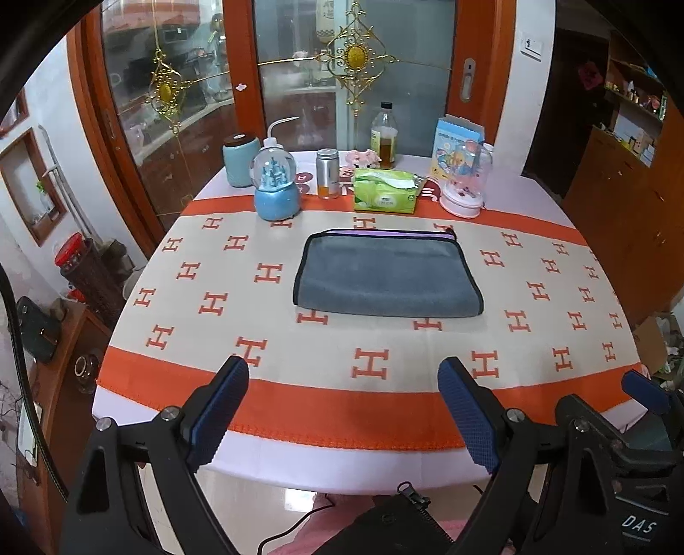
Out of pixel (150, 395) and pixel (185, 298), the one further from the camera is pixel (185, 298).
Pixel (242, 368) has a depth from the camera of 0.108 meters.
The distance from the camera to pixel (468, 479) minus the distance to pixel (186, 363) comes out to -0.102 meters.
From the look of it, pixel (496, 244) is 0.499 meters from the camera.
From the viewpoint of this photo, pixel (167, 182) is 0.957 meters away.
